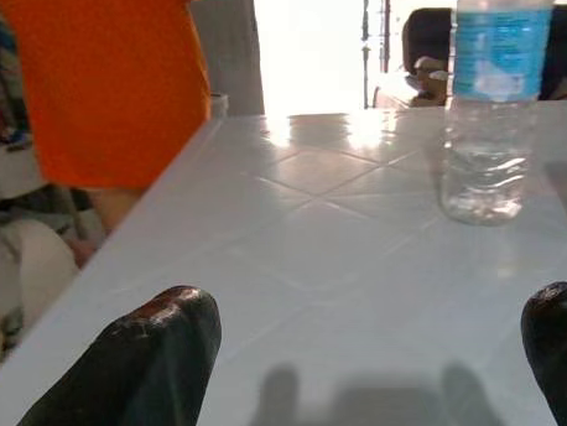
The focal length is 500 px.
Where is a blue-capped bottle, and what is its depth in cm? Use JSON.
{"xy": [500, 27], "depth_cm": 30.2}
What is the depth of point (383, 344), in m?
0.260
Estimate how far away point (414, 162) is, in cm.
52.4
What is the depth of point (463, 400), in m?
0.222
